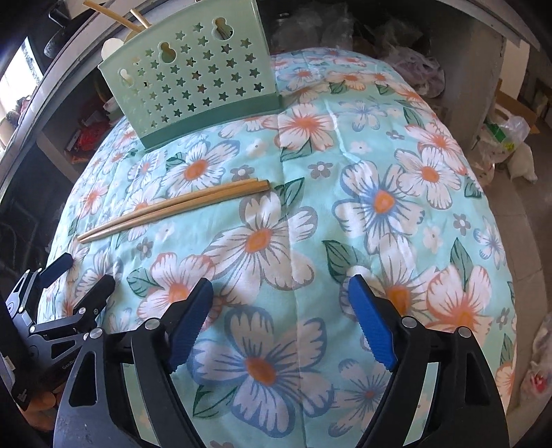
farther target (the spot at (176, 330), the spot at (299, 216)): The spot at (299, 216)
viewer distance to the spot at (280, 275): 11 cm
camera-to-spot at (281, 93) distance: 21 cm
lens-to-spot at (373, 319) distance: 8 cm
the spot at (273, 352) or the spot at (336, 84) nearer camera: The spot at (273, 352)
